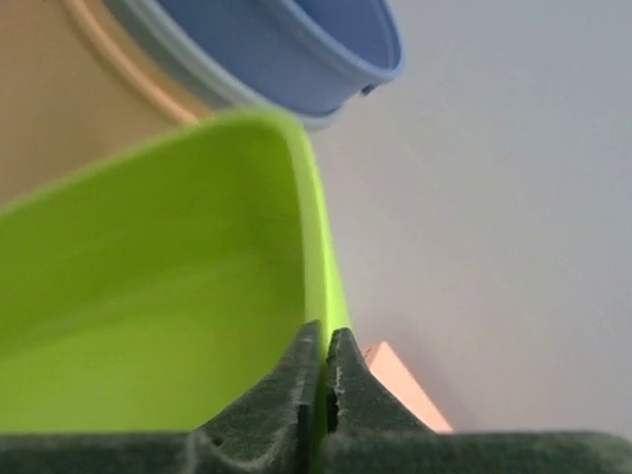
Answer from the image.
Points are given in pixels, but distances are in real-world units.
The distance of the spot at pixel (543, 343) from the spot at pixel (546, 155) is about 23.9cm.
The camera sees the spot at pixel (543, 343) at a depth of 66.5cm.
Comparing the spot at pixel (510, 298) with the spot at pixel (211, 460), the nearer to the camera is the spot at pixel (211, 460).
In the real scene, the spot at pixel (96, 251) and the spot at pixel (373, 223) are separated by 44.8cm, point to point.
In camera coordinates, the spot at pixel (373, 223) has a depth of 70.4cm.
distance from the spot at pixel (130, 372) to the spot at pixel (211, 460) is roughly 24.8cm
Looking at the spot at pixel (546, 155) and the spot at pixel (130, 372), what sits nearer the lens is the spot at pixel (130, 372).
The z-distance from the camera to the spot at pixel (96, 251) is 30.1cm.
